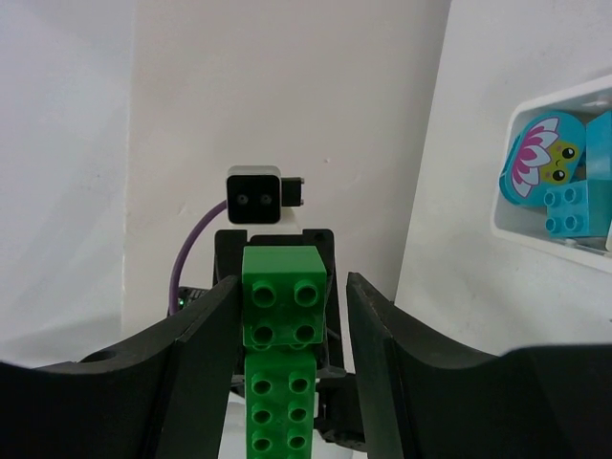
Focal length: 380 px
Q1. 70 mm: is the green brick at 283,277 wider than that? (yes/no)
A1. no

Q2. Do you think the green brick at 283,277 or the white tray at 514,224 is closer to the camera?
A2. The green brick is closest.

